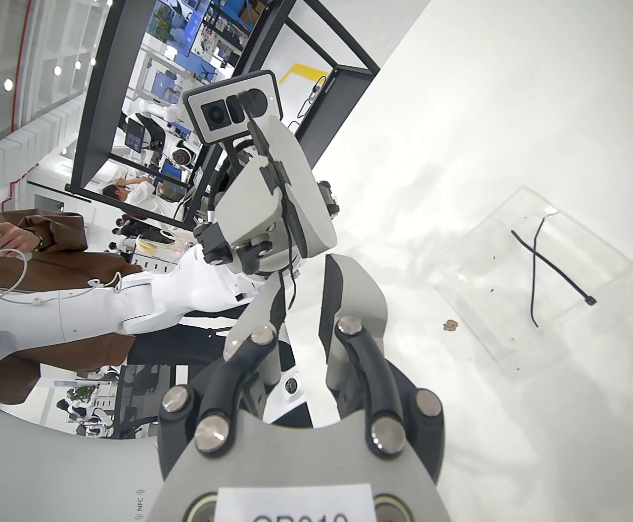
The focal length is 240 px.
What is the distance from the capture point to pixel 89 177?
2.207 feet

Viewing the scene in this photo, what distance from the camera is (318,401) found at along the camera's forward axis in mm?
334

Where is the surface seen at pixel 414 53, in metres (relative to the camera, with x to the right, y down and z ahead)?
(0.160, -0.318, 0.363)

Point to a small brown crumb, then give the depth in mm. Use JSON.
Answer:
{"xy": [451, 326], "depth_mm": 232}

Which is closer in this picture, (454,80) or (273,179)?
(273,179)

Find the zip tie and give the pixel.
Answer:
(292, 269)

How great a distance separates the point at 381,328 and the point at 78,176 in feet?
2.908

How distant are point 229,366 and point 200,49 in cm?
346.0

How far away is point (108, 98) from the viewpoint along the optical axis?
58.5cm

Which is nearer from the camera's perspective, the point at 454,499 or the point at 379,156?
the point at 454,499

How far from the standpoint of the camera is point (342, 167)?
1.408ft

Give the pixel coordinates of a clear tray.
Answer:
(499, 341)

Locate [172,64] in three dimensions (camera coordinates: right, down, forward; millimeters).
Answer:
(-1728, -2292, 2741)

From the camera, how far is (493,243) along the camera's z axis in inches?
8.68

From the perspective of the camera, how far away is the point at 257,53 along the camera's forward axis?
1.958 feet

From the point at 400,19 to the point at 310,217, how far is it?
5.002ft

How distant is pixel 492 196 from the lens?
0.758 feet

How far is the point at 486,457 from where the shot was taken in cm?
18.1

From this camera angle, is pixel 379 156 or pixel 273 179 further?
pixel 379 156

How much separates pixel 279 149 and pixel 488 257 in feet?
0.740
